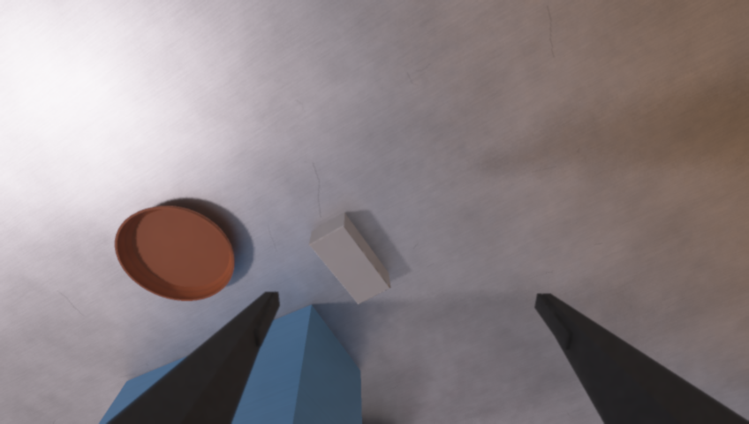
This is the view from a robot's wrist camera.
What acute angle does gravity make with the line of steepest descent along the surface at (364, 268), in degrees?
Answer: 90
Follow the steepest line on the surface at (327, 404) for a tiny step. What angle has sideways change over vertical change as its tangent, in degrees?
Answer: 0
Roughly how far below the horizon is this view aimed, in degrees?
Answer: 63
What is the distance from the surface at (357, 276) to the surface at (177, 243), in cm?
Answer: 12.4
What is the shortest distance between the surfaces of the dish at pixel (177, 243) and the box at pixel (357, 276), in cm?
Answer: 5.3
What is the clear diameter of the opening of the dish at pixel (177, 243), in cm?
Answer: 7.2
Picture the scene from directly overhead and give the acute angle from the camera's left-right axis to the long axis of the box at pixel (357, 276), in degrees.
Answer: 59
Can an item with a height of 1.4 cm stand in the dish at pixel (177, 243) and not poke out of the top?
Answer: no
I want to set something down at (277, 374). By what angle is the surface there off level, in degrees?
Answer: 90
